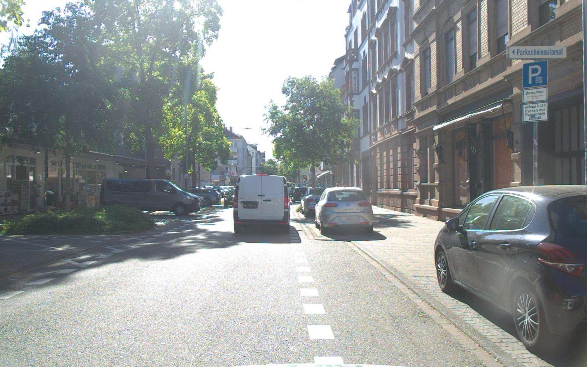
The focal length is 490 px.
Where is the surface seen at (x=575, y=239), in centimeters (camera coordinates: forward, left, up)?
(433, -243, -49)

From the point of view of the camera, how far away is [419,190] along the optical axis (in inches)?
941

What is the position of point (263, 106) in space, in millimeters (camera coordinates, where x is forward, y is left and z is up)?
(31951, 2226, 4575)

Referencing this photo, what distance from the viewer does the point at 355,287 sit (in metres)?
7.44

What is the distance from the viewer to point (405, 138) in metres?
26.6

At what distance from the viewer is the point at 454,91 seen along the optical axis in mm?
19199

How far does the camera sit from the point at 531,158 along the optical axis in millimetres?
13444

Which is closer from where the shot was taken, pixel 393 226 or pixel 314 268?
pixel 314 268

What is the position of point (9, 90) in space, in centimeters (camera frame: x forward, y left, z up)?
(1668, 975, 289)

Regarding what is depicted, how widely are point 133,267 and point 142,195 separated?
726 inches

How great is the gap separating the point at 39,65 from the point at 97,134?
3.01 metres

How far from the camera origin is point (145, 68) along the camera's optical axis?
108 ft

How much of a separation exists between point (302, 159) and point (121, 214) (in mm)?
13472

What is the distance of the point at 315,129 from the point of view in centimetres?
3058

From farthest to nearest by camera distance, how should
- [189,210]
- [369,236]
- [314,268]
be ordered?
1. [189,210]
2. [369,236]
3. [314,268]

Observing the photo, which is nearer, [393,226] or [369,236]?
[369,236]

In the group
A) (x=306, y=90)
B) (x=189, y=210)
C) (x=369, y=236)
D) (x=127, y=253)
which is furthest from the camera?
(x=306, y=90)

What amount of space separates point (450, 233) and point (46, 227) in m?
14.3

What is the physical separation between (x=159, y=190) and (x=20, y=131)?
9936 millimetres

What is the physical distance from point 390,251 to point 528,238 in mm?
6840

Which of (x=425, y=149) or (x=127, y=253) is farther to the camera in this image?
(x=425, y=149)

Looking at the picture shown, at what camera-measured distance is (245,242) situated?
13.4 meters

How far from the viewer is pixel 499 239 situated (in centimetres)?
534
